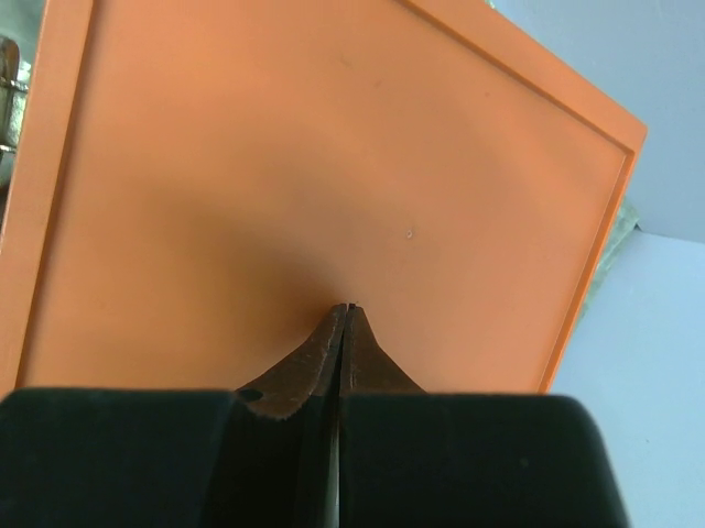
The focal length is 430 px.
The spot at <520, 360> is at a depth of 0.210 m.
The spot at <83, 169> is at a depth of 0.100 m.
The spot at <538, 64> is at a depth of 0.159 m.
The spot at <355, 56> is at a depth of 0.127 m.
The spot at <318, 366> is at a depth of 0.090 m.
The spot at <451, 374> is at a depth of 0.188 m.
